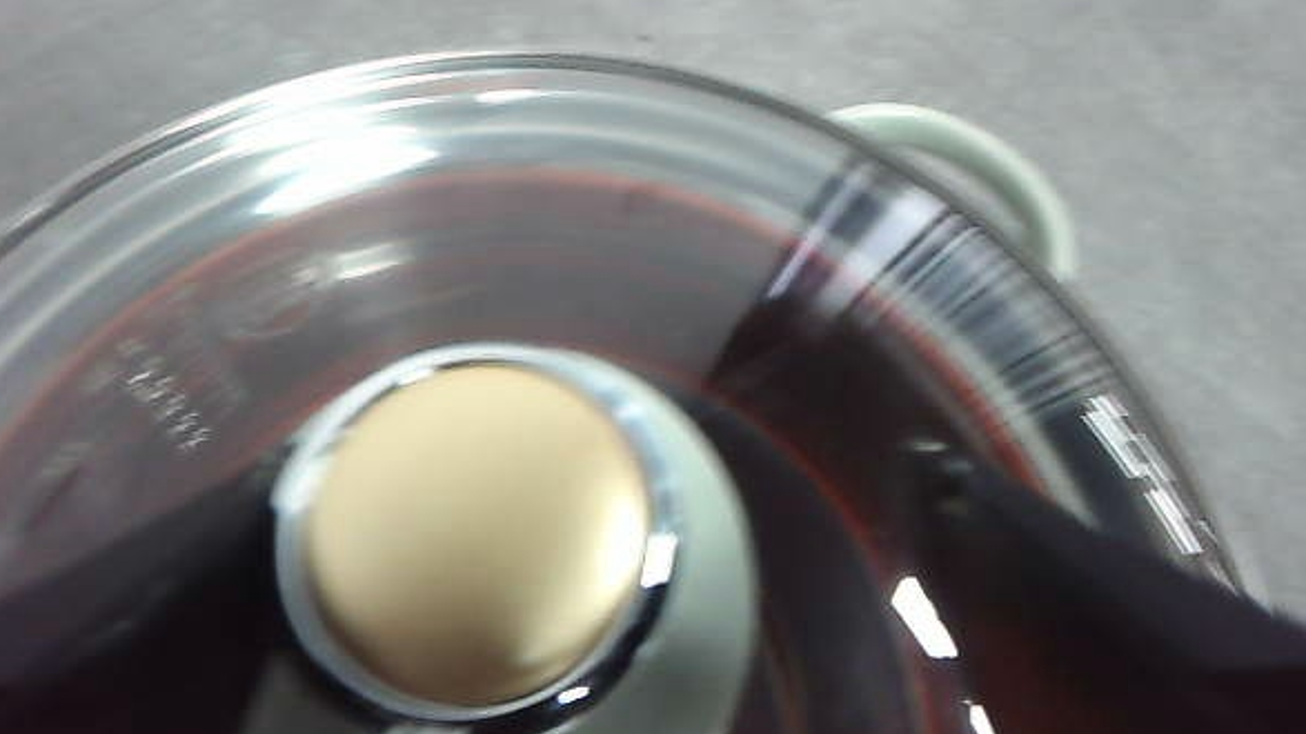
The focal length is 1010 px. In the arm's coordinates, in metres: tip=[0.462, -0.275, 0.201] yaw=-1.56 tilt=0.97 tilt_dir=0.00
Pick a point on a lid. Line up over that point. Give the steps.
Lid: at (617, 248)
Going straight down, the gripper lands at: (610, 470)
Offset right in the picture: about 0.002 m
Offset up in the picture: about 0.074 m
Picture right, in the arm's axes = (cos(yaw), sin(yaw)) = (cos(-1.56), sin(-1.56)) = (0.011, -1.000)
Picture up, in the arm's axes = (-sin(yaw), cos(yaw)) = (1.000, 0.011)
Move = offset right * picture right + offset up * picture up = 0.002 * (0.011, -1.000) + 0.074 * (1.000, 0.011) = (0.074, -0.001) m
Target = tip + move = (0.462, -0.275) + (0.074, -0.001) = (0.536, -0.276) m
Length of the move = sqrt(0.074^2 + (-0.001)^2) = 0.074 m
Already lined up (within 0.02 m)? 0.074 >= 0.02, so no
